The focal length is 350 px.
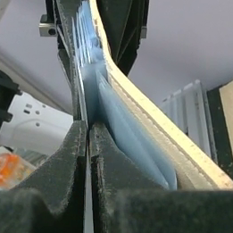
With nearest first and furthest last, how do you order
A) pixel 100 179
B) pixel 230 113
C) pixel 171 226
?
pixel 171 226, pixel 100 179, pixel 230 113

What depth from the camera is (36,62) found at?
76.1cm

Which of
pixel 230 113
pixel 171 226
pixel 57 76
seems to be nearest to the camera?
pixel 171 226

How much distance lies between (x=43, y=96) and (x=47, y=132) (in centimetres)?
37.2

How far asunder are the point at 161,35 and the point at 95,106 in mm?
589

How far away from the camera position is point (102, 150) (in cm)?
10.7

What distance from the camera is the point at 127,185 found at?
0.082 meters

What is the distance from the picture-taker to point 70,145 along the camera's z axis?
111mm

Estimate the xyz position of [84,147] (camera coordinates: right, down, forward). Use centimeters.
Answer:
(-1.0, 1.0, 11.2)

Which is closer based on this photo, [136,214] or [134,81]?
[136,214]

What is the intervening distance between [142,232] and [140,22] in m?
0.224

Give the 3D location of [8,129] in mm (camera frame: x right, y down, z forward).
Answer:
(-138, 17, 441)

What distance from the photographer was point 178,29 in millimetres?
681

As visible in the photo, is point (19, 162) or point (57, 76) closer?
point (57, 76)

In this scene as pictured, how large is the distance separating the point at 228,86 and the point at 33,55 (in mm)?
410

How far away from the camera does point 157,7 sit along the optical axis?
65.3cm

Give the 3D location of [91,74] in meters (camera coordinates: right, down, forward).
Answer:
(-0.010, -0.016, 0.136)

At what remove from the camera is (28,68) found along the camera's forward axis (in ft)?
2.543

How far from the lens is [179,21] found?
26.33 inches

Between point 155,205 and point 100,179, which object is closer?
point 155,205

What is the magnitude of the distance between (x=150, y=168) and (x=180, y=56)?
64.2cm

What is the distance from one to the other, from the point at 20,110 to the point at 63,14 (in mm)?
272

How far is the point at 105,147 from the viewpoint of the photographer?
110mm
